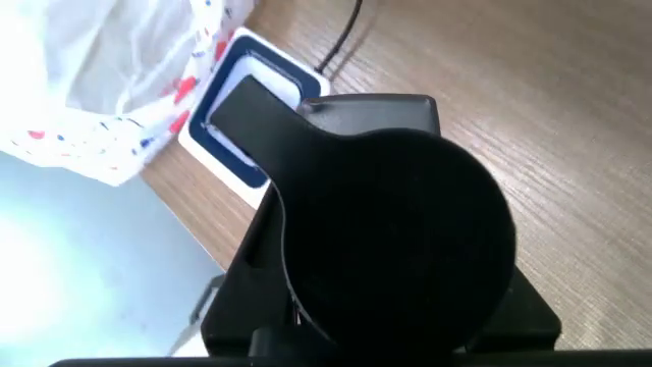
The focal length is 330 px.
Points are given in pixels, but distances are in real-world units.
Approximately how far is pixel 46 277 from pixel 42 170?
1.417 feet

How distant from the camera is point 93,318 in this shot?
122.7cm

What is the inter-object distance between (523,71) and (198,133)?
0.255 m

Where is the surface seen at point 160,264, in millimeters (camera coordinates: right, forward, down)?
(-588, 1194, 294)

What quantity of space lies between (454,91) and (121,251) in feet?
4.375

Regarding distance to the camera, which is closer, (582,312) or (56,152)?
(582,312)

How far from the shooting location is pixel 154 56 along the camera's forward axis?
0.349m

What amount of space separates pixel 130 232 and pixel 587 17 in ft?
4.527

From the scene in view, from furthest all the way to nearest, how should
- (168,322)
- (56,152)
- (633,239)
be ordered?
(168,322), (56,152), (633,239)

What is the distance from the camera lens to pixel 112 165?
12.78 inches

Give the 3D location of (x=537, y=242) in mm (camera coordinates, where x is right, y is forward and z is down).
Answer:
(152, 238, 43)

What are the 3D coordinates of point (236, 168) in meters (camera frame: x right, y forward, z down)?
(-0.064, 0.245, -0.010)

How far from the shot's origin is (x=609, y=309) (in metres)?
0.222

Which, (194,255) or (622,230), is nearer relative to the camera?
(622,230)

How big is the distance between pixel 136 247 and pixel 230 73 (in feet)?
3.924

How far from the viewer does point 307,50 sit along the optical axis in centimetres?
29.9

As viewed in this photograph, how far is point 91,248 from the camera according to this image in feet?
4.145

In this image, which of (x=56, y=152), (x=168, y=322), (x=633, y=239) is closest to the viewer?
(x=633, y=239)

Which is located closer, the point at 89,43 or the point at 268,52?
the point at 268,52

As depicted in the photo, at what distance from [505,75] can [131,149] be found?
13.02 inches

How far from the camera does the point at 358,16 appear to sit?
29.4 centimetres

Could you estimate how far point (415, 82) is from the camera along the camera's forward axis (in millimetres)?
276

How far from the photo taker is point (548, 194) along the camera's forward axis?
0.788 ft
